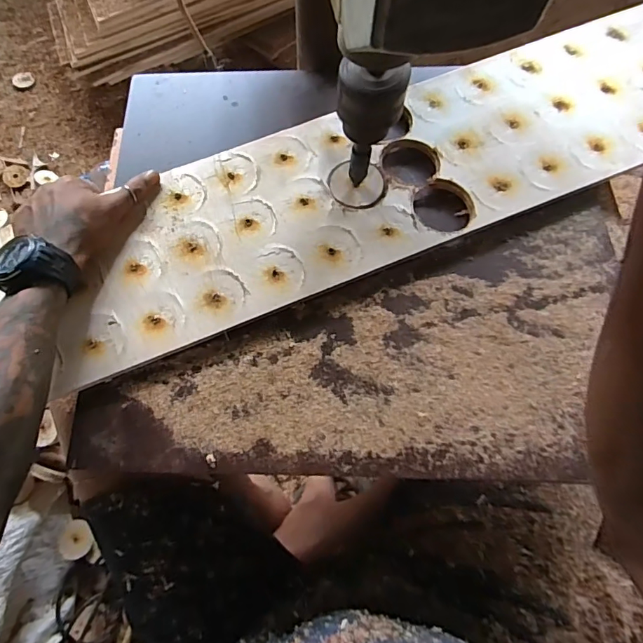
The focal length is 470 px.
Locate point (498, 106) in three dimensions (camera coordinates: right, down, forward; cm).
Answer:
(18.8, -23.5, 50.2)

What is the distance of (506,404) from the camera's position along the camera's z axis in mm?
431

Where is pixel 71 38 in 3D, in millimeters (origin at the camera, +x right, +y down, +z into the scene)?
(-555, -629, 891)

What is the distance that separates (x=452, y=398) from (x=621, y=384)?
16.4cm

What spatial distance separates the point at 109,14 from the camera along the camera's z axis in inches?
32.07

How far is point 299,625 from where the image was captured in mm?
444

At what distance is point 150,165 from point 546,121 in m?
0.42

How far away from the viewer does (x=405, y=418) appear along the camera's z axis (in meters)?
0.42

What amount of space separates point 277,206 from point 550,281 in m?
0.27

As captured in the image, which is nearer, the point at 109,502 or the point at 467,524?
the point at 109,502

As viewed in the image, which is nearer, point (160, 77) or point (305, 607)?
point (305, 607)

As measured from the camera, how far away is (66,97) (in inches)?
39.47

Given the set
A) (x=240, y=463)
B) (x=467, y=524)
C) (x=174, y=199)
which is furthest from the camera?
(x=467, y=524)

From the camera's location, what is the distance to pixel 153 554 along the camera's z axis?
460 mm

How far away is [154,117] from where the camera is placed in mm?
482

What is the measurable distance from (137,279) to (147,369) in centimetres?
8.3

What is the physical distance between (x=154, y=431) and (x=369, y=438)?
17.9 centimetres

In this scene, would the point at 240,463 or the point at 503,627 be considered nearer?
the point at 240,463

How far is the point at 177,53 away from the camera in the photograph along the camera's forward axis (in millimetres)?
984

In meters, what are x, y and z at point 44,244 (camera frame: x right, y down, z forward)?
(-0.227, -0.063, 0.350)

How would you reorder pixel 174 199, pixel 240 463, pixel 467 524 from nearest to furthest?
pixel 240 463 → pixel 174 199 → pixel 467 524

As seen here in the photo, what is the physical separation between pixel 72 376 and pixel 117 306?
0.07 m

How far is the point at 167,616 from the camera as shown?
0.45 m
